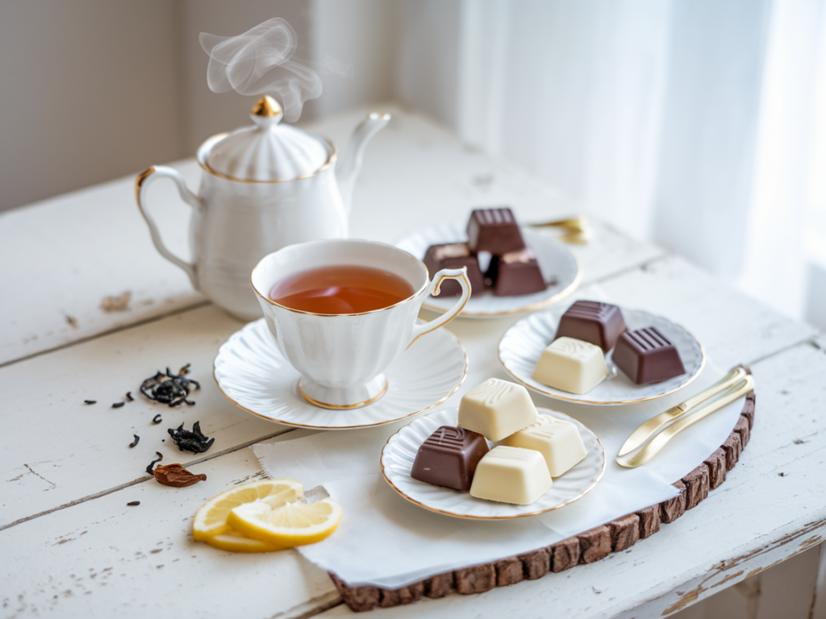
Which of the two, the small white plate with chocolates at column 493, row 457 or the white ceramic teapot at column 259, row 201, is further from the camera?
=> the white ceramic teapot
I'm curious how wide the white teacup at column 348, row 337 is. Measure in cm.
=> 11.7 cm
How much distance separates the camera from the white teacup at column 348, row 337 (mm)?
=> 678 mm
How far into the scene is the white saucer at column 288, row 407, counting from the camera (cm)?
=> 70.8 cm
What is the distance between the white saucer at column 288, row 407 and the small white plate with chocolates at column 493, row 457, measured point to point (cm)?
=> 14.1 cm
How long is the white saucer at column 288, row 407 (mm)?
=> 150 mm
